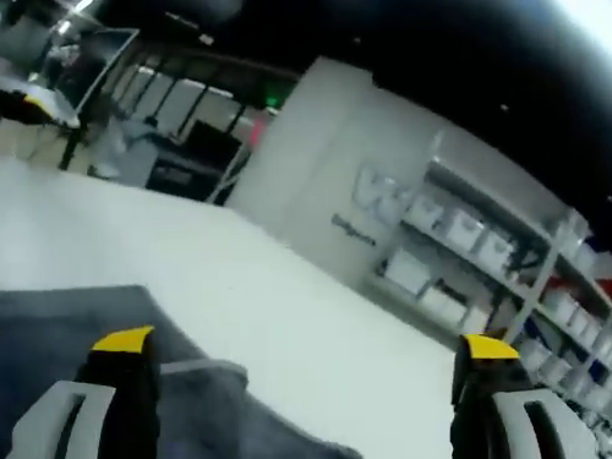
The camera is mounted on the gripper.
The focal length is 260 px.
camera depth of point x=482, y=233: 1776 millimeters.
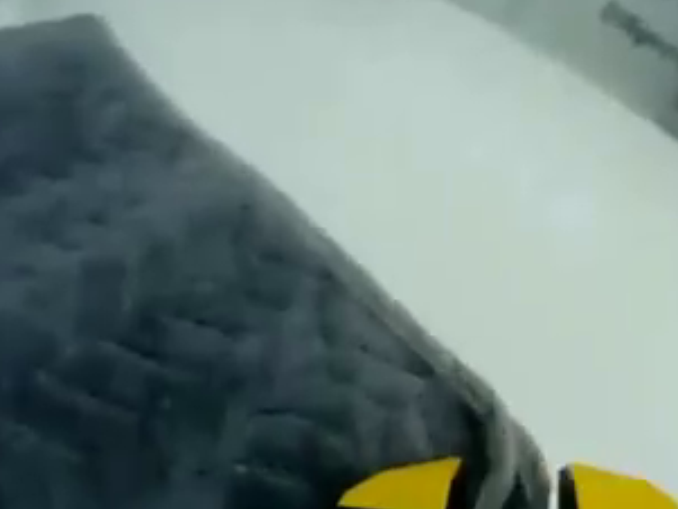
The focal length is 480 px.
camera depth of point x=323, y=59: 344 millimeters.
